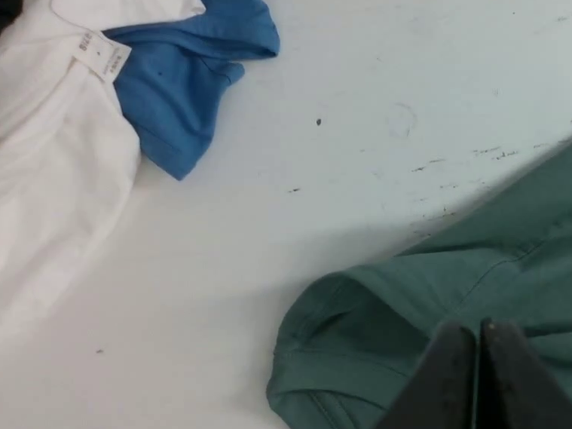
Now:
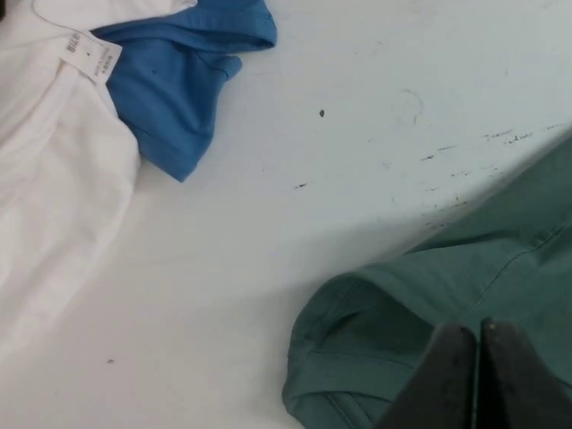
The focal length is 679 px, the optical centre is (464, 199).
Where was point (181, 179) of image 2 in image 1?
[179, 177]
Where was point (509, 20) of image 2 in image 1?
[501, 43]
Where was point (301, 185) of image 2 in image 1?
[295, 189]
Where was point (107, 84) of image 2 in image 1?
[114, 82]
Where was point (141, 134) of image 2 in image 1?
[143, 133]
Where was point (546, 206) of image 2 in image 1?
[530, 219]
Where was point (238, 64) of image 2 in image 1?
[241, 71]
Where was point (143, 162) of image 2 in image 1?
[143, 160]
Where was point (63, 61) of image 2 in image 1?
[75, 58]
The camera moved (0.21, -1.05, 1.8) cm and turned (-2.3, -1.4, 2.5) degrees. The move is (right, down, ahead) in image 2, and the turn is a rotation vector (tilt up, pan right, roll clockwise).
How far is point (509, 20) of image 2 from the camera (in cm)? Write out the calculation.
Match in image 1: (501, 43)
Lens distortion: small
Corrected for the turn = (501, 43) rotated by (2.3, 1.4, -2.5) degrees = (511, 12)
Disparity in y = 12 − 20 = -8 px, too small to triangulate
Depth ≈ 44.2 cm
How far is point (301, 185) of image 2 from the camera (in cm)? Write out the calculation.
Match in image 1: (295, 189)
Lens distortion: small
Corrected for the turn = (295, 189) rotated by (2.3, 1.4, -2.5) degrees = (311, 169)
Disparity in y = 169 − 185 = -16 px
Pixels from centre = 169 − 199 = -30 px
Depth = (focal length × move down − pixels from centre × move ahead) / disparity = (679 × (-1.05) − (-30) × 1.8) / (-16) = (-712.95 − (-54)) / (-16) = -658.95 / (-16) = 41.2 cm
